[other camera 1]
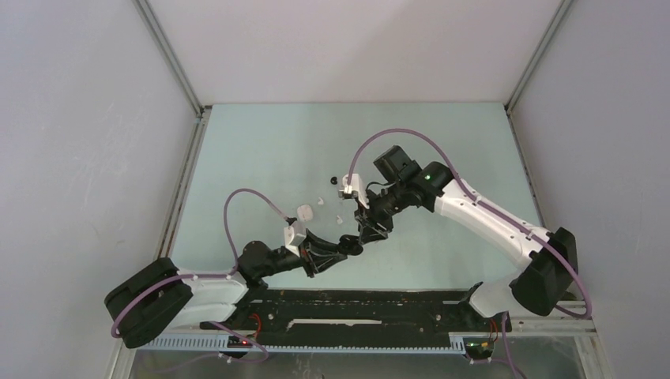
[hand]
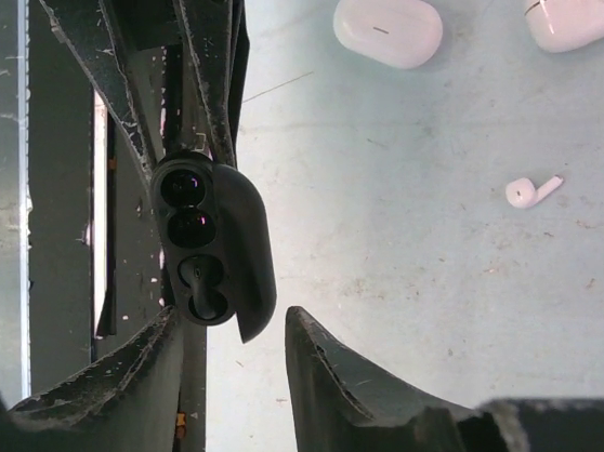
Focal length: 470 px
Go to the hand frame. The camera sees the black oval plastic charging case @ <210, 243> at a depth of 156mm.
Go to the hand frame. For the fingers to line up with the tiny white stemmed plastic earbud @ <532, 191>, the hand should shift 176mm right.
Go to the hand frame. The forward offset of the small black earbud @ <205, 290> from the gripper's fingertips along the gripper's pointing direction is 13mm.
